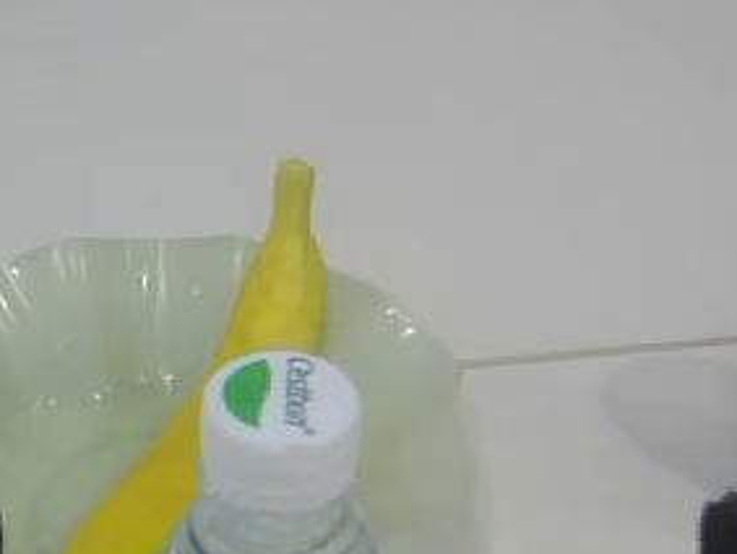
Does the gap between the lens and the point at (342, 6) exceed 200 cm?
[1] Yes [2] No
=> [2] No
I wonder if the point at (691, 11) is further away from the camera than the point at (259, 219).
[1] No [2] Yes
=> [2] Yes
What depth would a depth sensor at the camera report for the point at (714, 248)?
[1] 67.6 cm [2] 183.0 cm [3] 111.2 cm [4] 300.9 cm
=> [1] 67.6 cm
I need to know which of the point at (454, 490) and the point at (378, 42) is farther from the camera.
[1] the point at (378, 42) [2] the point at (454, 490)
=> [1] the point at (378, 42)
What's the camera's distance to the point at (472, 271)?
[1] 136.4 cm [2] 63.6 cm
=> [2] 63.6 cm
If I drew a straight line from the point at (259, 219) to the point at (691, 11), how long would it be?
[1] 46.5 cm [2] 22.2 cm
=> [1] 46.5 cm
